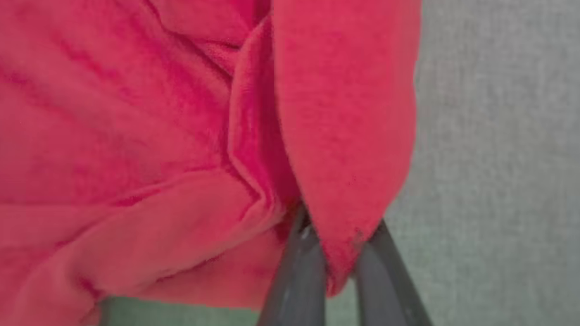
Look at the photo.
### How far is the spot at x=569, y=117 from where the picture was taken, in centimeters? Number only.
14.5

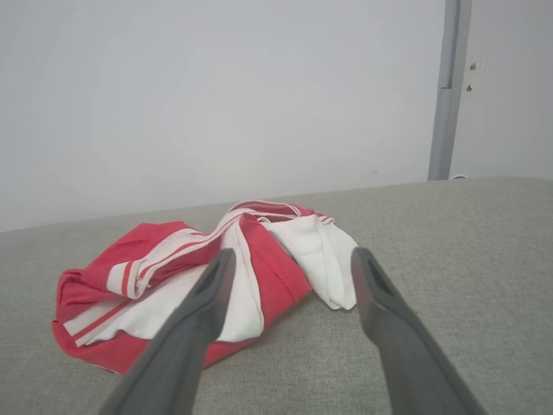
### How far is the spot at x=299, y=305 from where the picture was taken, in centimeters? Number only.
23.2

